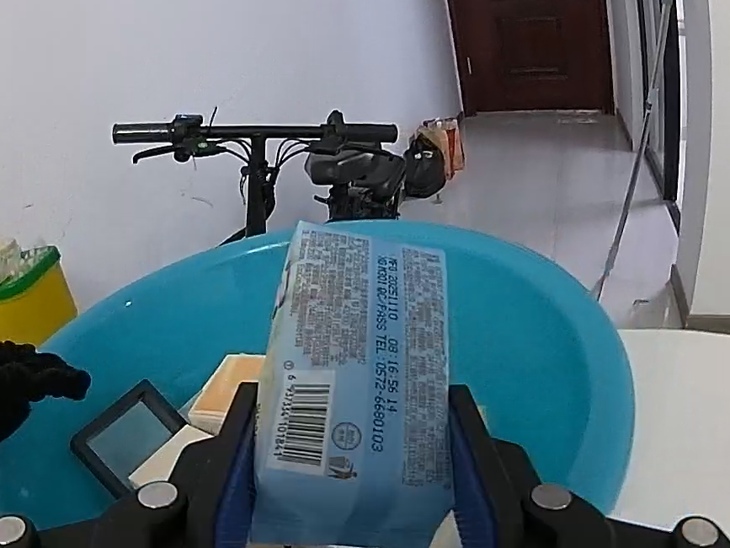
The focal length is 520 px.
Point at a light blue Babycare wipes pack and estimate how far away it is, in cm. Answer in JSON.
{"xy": [351, 410], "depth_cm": 10.3}
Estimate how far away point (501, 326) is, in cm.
29.5
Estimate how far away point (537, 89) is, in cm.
359.3
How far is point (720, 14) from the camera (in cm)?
89.7
